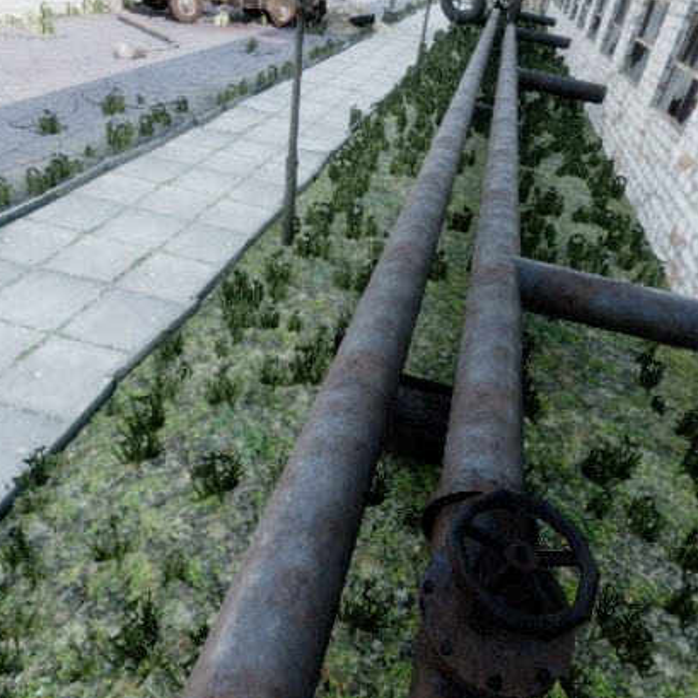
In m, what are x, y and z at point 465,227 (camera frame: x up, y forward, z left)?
(2.13, 9.19, -2.03)

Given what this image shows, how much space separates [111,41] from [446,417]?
17.5m

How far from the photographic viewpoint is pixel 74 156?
31.9 feet

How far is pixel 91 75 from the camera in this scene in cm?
1363

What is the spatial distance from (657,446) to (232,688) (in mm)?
4987

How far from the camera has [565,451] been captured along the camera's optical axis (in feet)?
18.1

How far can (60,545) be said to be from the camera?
4.34 m

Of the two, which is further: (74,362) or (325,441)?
(74,362)

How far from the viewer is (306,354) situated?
566 cm

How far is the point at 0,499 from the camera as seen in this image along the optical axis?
14.5 feet

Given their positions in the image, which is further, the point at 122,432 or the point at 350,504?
the point at 122,432

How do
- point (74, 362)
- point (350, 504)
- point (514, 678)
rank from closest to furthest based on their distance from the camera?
point (514, 678) → point (350, 504) → point (74, 362)

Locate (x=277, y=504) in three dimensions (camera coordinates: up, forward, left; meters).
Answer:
(-0.89, 3.33, 0.40)

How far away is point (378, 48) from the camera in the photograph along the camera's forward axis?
73.7ft

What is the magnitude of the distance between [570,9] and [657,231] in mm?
26797

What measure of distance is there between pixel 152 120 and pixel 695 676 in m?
12.4

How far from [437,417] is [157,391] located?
8.60ft

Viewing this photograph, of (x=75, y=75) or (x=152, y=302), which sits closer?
(x=152, y=302)

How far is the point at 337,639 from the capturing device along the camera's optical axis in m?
3.99

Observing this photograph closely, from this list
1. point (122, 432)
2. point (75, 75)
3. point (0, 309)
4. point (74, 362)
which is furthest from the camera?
point (75, 75)

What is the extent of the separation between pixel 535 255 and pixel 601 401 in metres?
3.26

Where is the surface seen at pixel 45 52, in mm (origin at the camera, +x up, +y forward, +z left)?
(8038, 14791, 8103)

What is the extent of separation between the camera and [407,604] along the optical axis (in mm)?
4203
